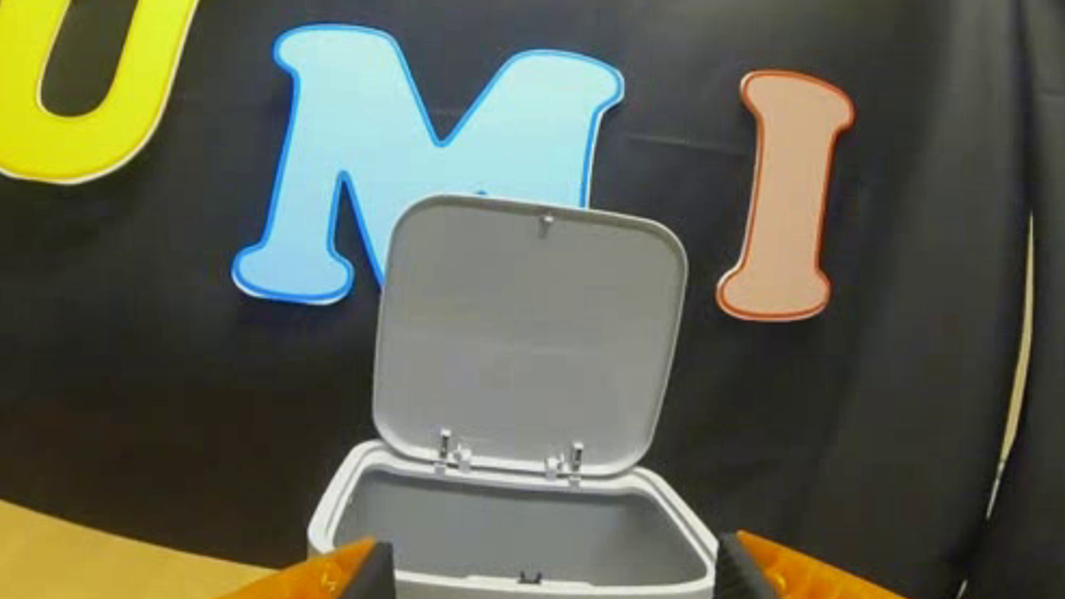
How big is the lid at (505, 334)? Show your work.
Actual span ≈ 20.0 cm
Edges: (378, 320), (672, 353)
Span in pixels = √((672 − 378)² + (353 − 320)²) = 296 px
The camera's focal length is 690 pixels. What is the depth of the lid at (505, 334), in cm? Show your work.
Distance = focal length × actual span / span in pixels = 690 × 20.0 / 296 = 46.6 cm
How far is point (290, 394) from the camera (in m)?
0.64
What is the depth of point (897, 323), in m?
0.78
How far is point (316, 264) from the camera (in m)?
0.63
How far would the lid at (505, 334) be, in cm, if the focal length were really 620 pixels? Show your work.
Distance = focal length × actual span / span in pixels = 620 × 20.0 / 296 = 41.9 cm
